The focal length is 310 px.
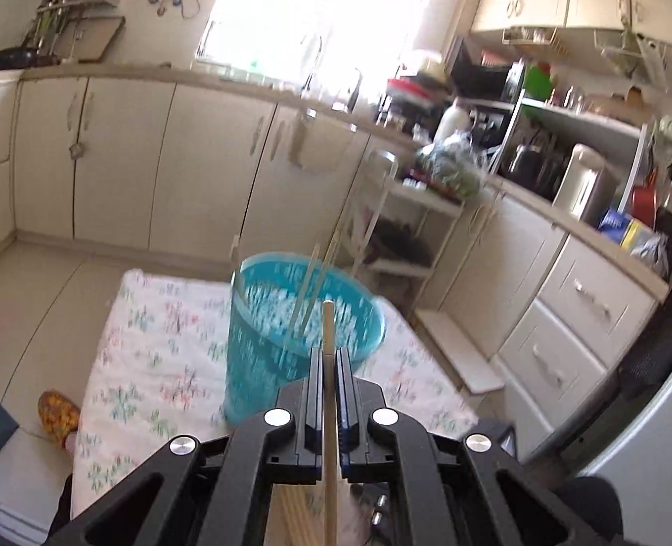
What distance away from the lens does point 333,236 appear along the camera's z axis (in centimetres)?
125.0

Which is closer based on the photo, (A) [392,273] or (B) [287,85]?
(A) [392,273]

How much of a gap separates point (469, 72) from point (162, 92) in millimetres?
1441

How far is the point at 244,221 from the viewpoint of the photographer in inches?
44.26

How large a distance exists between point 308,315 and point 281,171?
0.894m

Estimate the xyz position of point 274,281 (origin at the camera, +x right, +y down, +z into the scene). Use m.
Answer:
(-0.059, 0.008, 0.287)

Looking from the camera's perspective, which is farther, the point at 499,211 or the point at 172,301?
the point at 499,211

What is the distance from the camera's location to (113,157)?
32.37 inches

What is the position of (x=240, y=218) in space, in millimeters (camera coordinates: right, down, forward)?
(-365, -209, 1111)

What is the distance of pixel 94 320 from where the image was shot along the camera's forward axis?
75.1 centimetres

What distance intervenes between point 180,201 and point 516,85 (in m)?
1.567

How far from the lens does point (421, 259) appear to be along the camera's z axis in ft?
3.876

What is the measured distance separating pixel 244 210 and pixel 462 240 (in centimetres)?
83.0

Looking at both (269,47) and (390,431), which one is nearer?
(390,431)

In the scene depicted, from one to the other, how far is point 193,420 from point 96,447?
109 millimetres

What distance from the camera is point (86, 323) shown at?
28.61 inches

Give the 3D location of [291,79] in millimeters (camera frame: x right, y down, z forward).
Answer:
(-217, -1000, 1334)

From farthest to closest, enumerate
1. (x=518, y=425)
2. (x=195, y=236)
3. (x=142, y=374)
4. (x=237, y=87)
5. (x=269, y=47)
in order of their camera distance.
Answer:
(x=269, y=47) → (x=195, y=236) → (x=237, y=87) → (x=518, y=425) → (x=142, y=374)

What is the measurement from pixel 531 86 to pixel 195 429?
1615mm

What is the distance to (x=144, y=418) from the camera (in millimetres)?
231

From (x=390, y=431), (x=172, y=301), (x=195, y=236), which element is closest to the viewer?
(x=390, y=431)

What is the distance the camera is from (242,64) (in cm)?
123.2

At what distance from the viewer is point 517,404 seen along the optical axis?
28.74 inches
